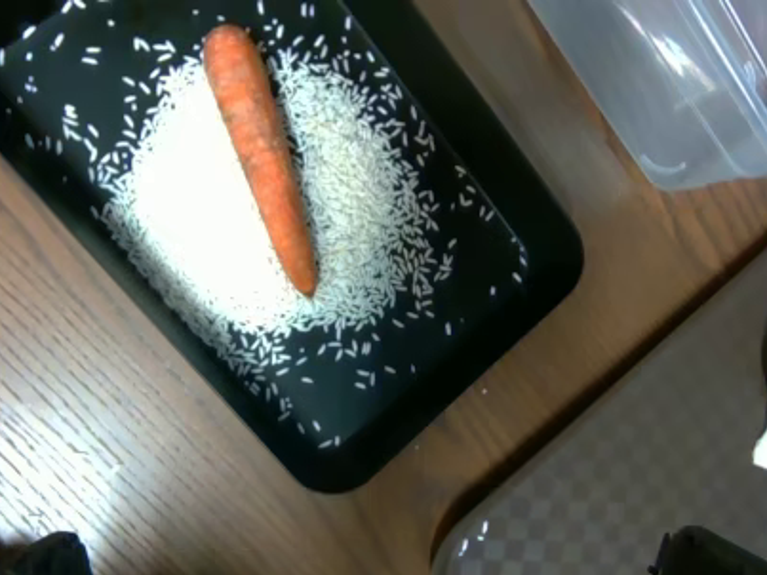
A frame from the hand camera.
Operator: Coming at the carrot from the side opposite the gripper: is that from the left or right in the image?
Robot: Left
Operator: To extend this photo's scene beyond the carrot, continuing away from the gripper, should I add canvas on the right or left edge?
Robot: Left
